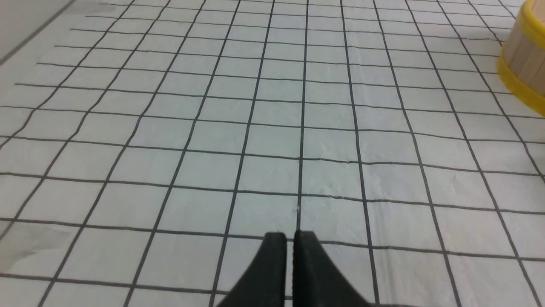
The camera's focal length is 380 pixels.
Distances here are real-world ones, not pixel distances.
The distance of the point at 123,172 from the point at 504,21 is about 571mm.
From the viewpoint, the point at 477,22 is farther than the point at 76,93 by approximately 154mm.
From the camera's viewpoint, the farther of the point at 504,21 and the point at 464,207 is the point at 504,21.
The point at 243,249 and the point at 401,178 differ in depth, and the closer of them is the point at 243,249.
The depth of the point at 123,172 is 324mm.
